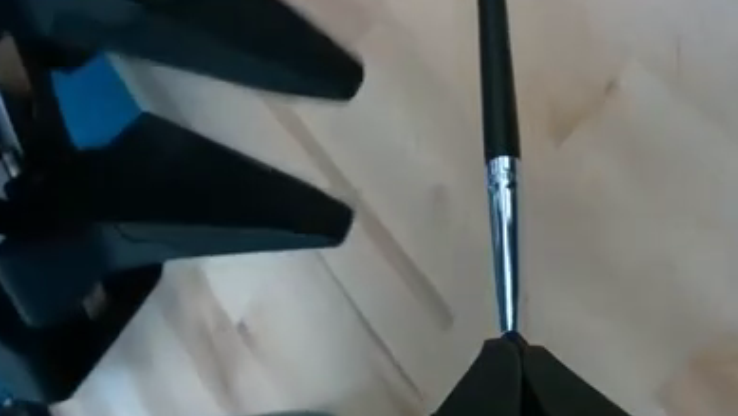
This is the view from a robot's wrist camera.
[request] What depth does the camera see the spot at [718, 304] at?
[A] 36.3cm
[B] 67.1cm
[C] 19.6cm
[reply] C
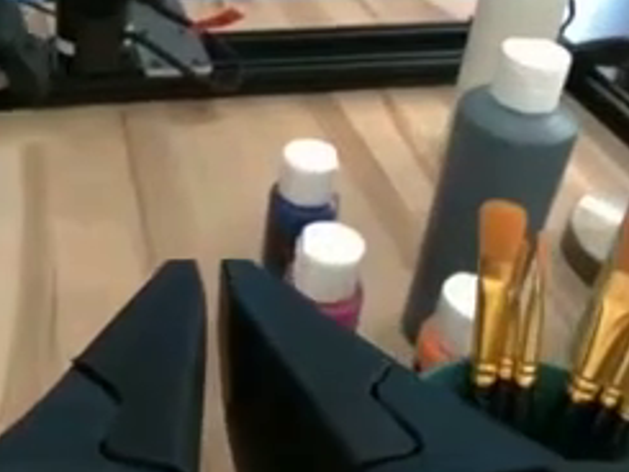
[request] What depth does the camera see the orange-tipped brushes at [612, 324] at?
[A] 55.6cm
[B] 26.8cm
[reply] B
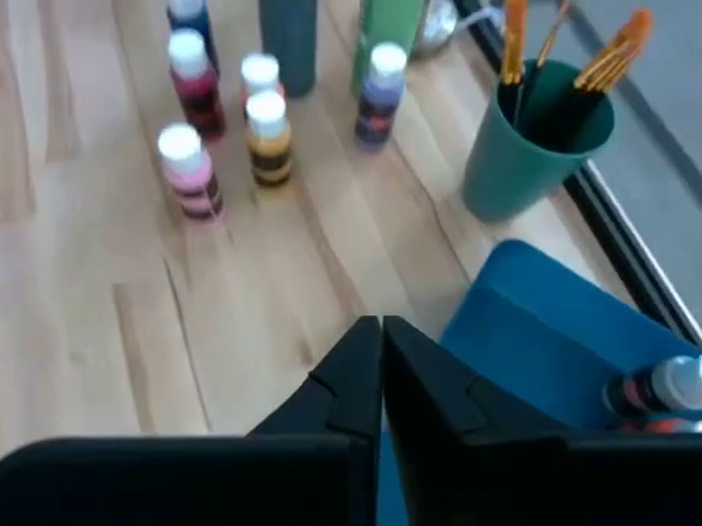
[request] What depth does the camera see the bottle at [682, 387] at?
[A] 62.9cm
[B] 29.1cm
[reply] B
